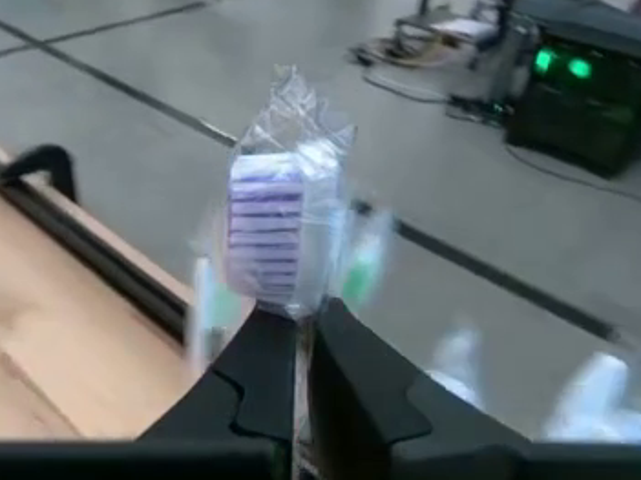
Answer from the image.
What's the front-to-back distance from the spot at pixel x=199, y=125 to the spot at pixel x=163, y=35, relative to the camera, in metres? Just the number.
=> 0.76
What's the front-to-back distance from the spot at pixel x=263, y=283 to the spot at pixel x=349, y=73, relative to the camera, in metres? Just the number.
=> 3.00
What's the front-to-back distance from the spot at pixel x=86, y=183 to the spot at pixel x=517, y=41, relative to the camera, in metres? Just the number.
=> 0.76
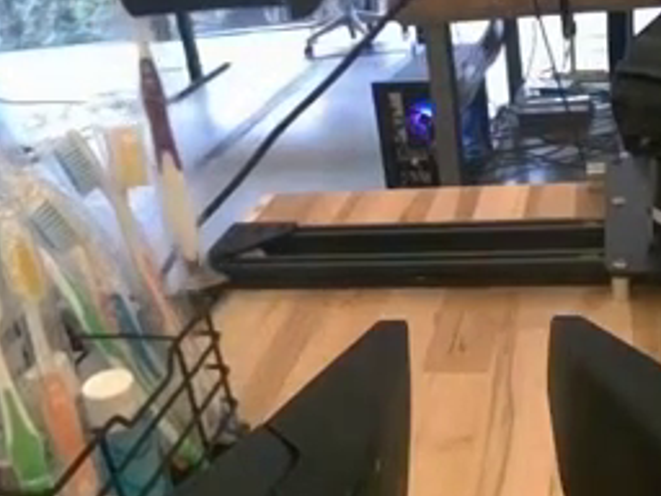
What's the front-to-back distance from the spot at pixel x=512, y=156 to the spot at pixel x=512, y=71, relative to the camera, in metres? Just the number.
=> 0.44
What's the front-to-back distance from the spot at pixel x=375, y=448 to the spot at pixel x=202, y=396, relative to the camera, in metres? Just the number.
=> 0.39
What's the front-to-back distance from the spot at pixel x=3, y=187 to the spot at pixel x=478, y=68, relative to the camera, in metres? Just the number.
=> 2.30
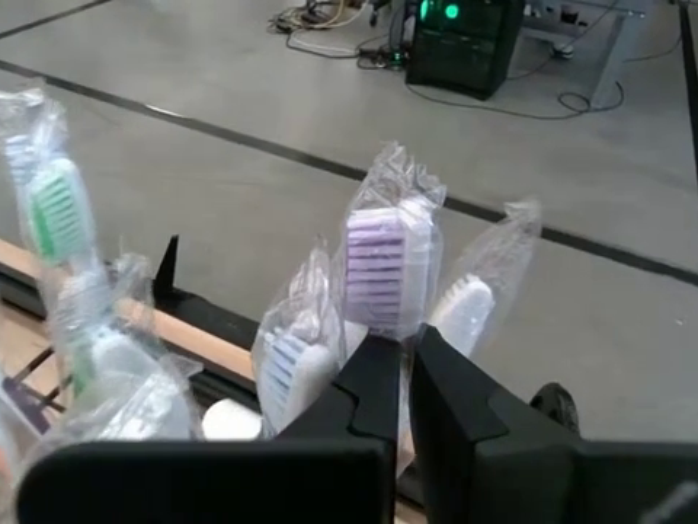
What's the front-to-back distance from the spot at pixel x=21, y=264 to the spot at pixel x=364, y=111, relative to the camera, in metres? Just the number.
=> 1.97
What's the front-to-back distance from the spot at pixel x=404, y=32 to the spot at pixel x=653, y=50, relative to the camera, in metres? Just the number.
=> 0.49
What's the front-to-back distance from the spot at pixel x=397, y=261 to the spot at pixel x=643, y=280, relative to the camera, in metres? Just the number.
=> 1.51
